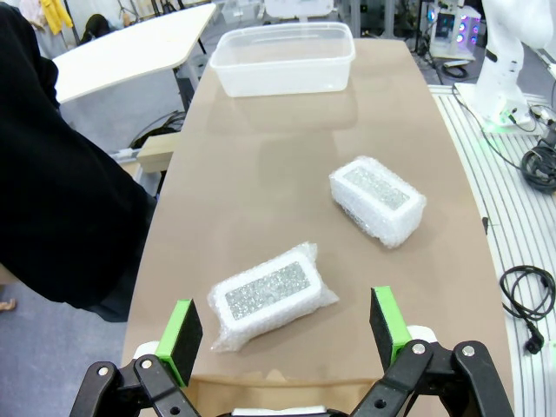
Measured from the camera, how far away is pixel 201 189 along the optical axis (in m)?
0.586

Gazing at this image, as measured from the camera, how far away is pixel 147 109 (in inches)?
92.13

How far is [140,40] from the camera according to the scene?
3.589 ft

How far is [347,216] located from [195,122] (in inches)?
16.76

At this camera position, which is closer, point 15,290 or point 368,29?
point 15,290

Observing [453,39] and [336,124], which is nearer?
[336,124]

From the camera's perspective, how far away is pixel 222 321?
15.25 inches

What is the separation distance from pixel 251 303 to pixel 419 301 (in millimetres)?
242

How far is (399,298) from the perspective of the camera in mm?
430

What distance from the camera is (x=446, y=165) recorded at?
1.801 ft

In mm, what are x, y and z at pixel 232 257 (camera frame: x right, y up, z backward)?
(-78, -71, -500)

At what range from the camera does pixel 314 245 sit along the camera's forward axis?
461 millimetres

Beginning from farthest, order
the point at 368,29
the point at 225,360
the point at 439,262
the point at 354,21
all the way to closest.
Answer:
1. the point at 368,29
2. the point at 354,21
3. the point at 439,262
4. the point at 225,360

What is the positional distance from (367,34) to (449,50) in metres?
0.776

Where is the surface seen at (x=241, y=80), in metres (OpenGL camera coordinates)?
(-0.088, 0.302, -0.672)

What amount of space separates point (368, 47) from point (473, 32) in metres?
2.273

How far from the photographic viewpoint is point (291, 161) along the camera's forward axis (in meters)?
0.598

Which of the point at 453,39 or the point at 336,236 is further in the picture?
the point at 453,39

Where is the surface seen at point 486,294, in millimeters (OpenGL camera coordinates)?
(318, -126, -407)

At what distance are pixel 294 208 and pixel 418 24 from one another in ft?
7.252

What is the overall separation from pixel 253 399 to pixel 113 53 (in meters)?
1.340

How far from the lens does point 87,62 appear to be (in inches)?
43.27

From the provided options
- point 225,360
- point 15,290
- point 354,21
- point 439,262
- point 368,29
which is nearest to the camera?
point 225,360
